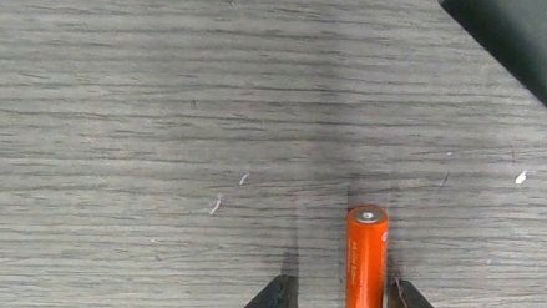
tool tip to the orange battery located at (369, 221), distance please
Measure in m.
0.025 meters
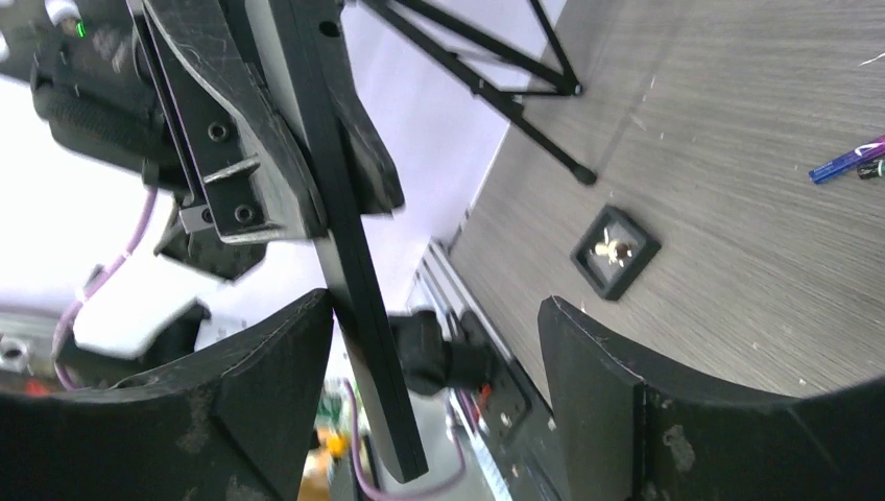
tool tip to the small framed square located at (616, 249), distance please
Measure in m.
0.312 meters
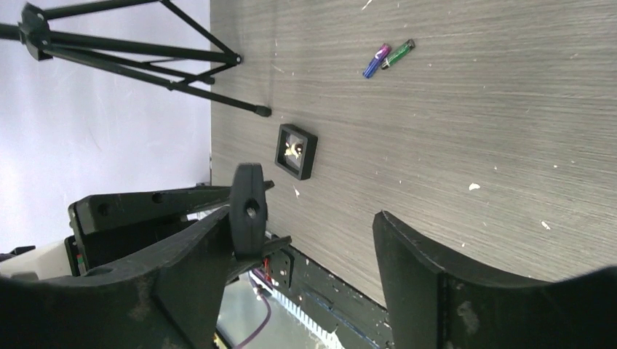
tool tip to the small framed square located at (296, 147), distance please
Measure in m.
0.334 meters
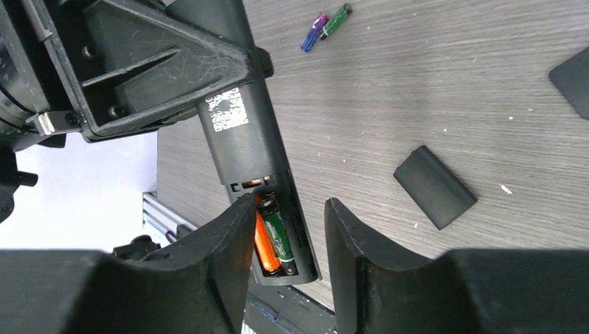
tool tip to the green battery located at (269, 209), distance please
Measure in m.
0.011 meters
